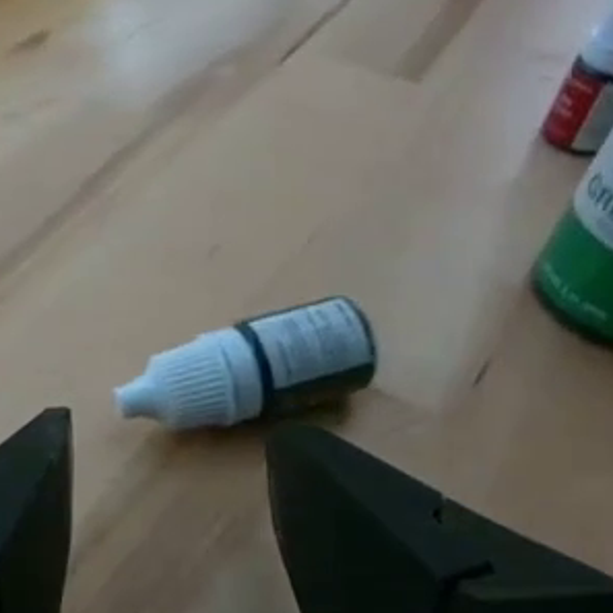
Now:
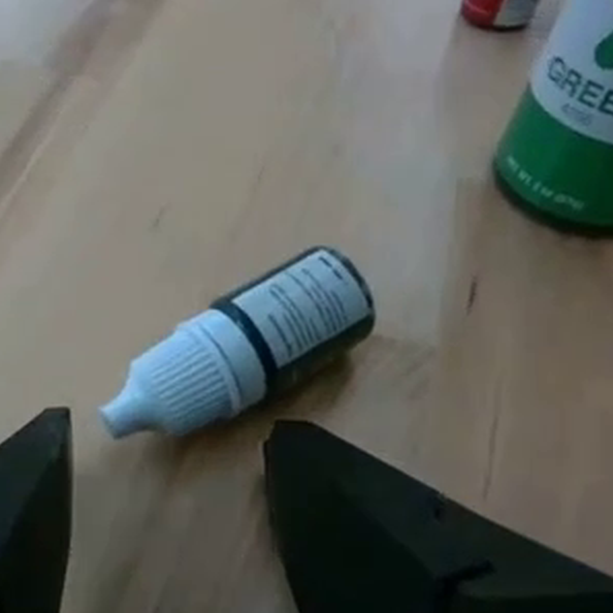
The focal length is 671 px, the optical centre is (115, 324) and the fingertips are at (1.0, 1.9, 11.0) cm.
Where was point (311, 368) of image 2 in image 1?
[309, 400]
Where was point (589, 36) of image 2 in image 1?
out of view
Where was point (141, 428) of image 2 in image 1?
[146, 414]
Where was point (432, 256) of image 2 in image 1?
[452, 336]
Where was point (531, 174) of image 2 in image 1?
[561, 279]
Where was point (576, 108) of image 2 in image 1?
[607, 223]
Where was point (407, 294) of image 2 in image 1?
[417, 363]
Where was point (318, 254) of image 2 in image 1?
[336, 302]
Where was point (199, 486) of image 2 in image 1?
[186, 477]
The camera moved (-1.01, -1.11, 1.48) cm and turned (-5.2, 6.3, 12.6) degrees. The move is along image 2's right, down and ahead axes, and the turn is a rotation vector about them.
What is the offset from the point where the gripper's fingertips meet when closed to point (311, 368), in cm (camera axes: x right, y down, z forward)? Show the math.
In image 1: (309, 400)
Lens distortion: small
With the camera's turn undone = (309, 400) rotated by (5.2, -6.3, -12.6) degrees = (236, 303)
Disparity in x = 236 - 311 = -75 px
Pixels from centre = 236 - 115 = 121 px
Depth = (focal length · move right - pixels from centre · move ahead) / disparity = (671 · (-1.01) - 121 · 1.48) / (-75) = (-677.71 - 179.08) / (-75) = -856.79 / (-75) = 11.4 cm
Right of the camera = (x - centre x) · depth / focal length = (311 - 115) · 11.4 / 671 = 3.3 cm
Down from the camera = (y - centre y) · depth / focal length = (368 - 324) · 11.4 / 671 = 0.7 cm
From the fingertips = (right, down, depth) - fingertips = (3.3, 0.7, 11.4) - (1.0, 1.9, 11.0) = (2.3, -1.2, 0.4) cm
If I closed now, would that point be between the fingertips? maybe
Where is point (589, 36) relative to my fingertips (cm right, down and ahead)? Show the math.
In image 1: out of view, so can't triangulate
Estimated depth ≈ 11.3 cm
Right of the camera = (x - centre x) · depth / focal length = (589 - 115) · 11.3 / 671 = 8.0 cm
Down from the camera = (y - centre y) · depth / focal length = (36 - 324) · 11.3 / 671 = -4.9 cm
From the fingertips = (right, down, depth) - fingertips = (8.0, -4.9, 11.3) - (1.0, 1.9, 11.0) = (7.0, -6.8, 0.3) cm
If I closed now, would that point be between the fingertips? no
